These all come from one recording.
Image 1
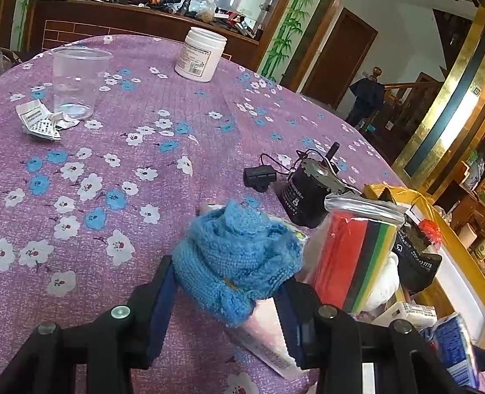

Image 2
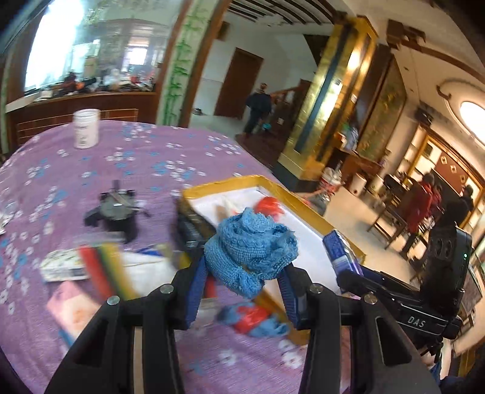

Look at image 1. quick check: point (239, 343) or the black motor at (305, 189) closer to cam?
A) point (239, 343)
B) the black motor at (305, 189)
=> A
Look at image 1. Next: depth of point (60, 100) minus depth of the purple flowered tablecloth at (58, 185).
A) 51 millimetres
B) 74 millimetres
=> A
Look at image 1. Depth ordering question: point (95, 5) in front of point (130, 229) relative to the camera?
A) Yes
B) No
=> B
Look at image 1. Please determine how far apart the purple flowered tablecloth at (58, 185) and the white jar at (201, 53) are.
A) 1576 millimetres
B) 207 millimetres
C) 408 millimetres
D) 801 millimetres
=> C
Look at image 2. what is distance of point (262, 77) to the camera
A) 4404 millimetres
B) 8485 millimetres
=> A
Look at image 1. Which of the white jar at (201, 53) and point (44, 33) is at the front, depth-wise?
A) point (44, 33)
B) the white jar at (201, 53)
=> B
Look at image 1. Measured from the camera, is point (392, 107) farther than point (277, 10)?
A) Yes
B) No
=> A
